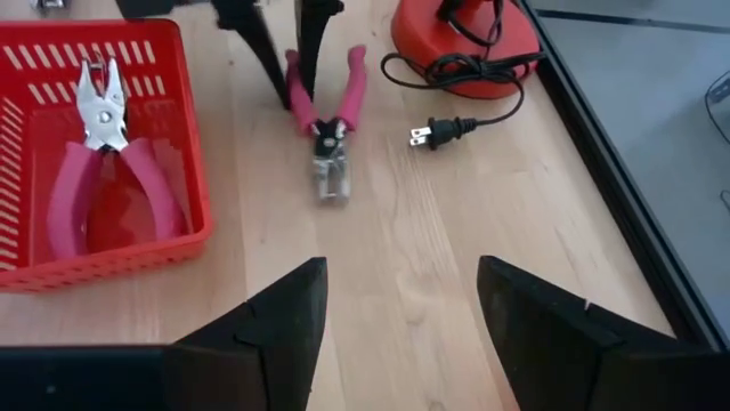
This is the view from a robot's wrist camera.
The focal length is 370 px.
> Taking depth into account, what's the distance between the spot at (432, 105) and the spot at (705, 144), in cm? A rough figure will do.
about 225 centimeters
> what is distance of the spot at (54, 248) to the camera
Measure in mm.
about 193 millimeters
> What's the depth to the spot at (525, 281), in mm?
about 86 millimeters
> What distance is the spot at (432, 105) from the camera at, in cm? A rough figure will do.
about 33 centimeters
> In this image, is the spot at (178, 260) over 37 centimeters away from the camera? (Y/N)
N
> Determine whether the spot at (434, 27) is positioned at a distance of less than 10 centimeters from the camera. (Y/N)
N
